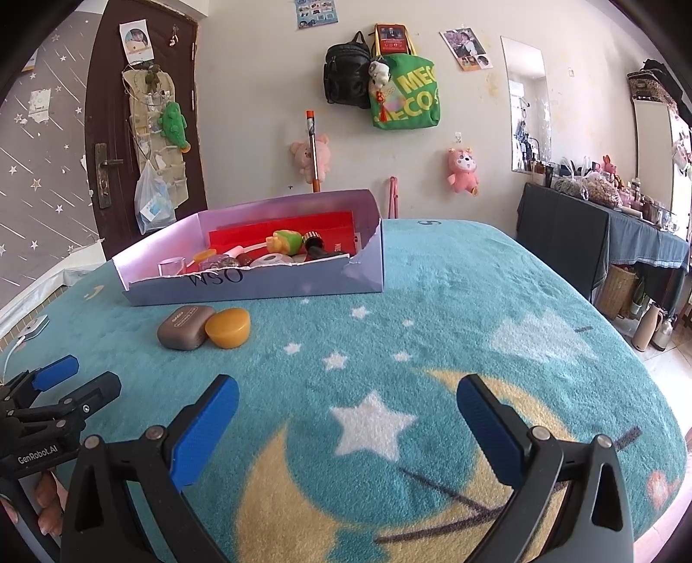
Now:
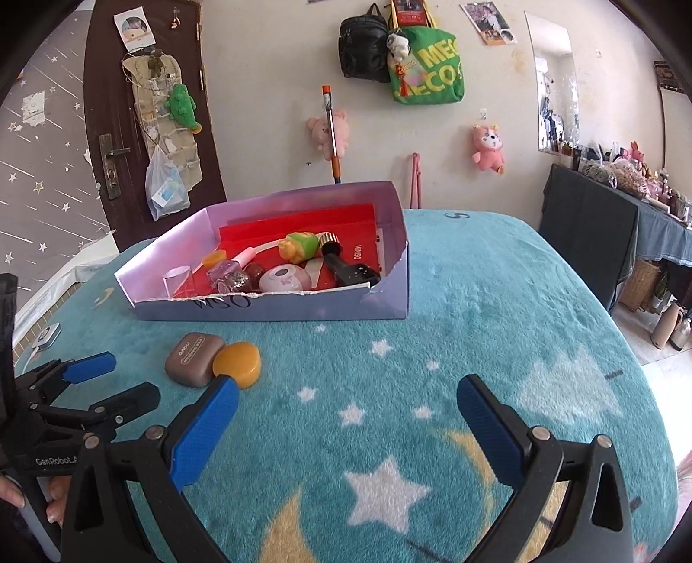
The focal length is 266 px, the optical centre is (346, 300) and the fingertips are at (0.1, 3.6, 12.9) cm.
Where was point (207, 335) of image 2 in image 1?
[200, 306]
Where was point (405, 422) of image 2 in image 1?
[385, 364]
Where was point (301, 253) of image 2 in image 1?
[287, 248]
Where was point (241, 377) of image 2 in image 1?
[231, 334]
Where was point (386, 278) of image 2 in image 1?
[363, 250]
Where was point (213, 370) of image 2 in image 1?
[206, 331]
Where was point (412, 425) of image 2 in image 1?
[392, 365]
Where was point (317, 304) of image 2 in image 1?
[303, 278]
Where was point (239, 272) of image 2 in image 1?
[230, 259]
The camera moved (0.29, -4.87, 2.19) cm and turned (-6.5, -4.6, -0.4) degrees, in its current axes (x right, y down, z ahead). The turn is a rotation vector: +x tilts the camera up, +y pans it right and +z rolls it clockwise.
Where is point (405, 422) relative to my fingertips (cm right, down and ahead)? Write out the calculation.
In image 1: (385, 364)
Lens distortion: too large to triangulate
Depth ≈ 13.9 cm
Right of the camera ≈ 3.3 cm
Down from the camera ≈ 7.0 cm
Offset = (right, down, depth) - fingertips = (3.3, 7.0, 13.9) - (0.1, 3.6, 12.9) = (3.2, 3.4, 1.0) cm
Between the fingers? no
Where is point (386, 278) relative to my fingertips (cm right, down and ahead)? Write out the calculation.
In image 1: (363, 250)
Lens distortion: small
Corrected for the turn = (363, 250) rotated by (6.5, 4.6, 0.4) degrees = (386, 218)
Shift in y = 218 - 278 = -60 px
Pixels from centre = 218 - 300 = -82 px
Depth = (focal length × move down - pixels from centre × move ahead) / shift = (266 × (-4.87) - (-82) × 2.19) / (-60) = (-1295.42 - (-179.58)) / (-60) = -1115.84 / (-60) = 18.6 cm
Right of the camera = (x - centre x) × depth / focal length = (386 - 346) × 18.6 / 266 = 2.8 cm
Down from the camera = (y - centre y) × depth / focal length = (278 - 300) × 18.6 / 266 = -1.5 cm
Offset = (right, down, depth) - fingertips = (2.8, -1.5, 18.6) - (0.1, 3.6, 12.9) = (2.7, -5.1, 5.7) cm
Between the fingers? no
